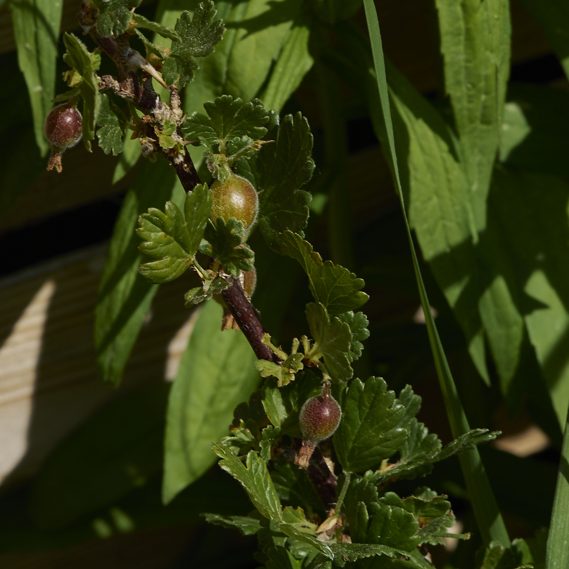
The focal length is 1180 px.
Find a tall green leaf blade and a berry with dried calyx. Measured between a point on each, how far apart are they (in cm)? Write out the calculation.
Tall green leaf blade: at (123, 273), depth ≈ 41.9 cm
Berry with dried calyx: at (317, 422), depth ≈ 28.5 cm
Offset across the image ≈ 6.2 cm
Depth offset = 41.9 - 28.5 = 13.4 cm
Distance = √(offset across the image² + depth offset²) = √(6.2² + 13.4²) = 14.8 cm
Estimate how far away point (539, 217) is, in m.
0.461
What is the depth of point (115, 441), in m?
0.560
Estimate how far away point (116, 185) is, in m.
0.544
